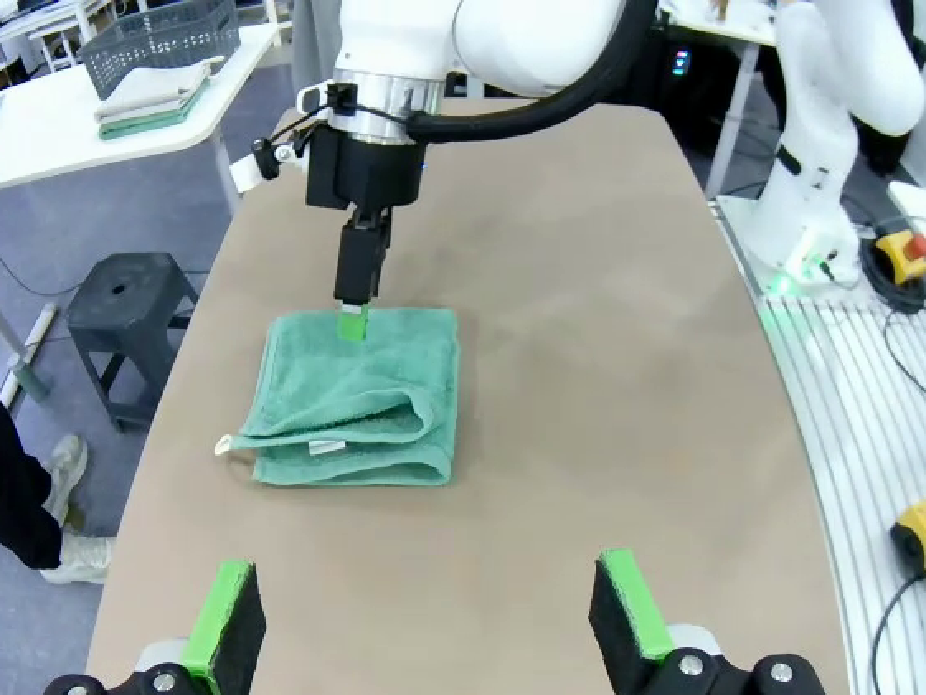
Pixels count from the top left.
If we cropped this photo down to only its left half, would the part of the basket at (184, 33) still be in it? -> yes
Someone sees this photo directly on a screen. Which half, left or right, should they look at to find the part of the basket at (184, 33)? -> left
